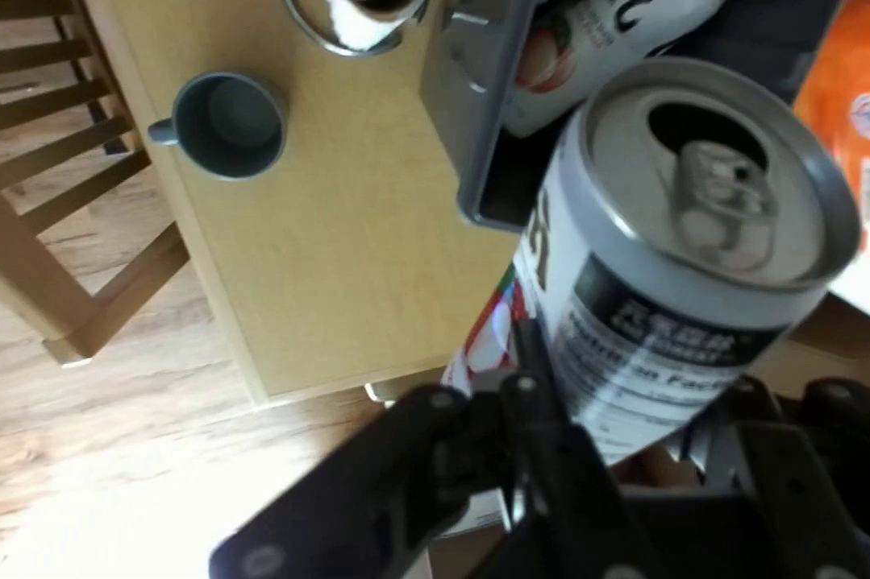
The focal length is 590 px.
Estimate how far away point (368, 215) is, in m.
0.642
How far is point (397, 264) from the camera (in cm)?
67.6
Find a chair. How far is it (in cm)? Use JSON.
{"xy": [20, 245], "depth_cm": 50.6}
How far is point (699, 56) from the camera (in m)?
0.328
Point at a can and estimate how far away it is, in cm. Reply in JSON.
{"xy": [638, 355], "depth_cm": 11.1}
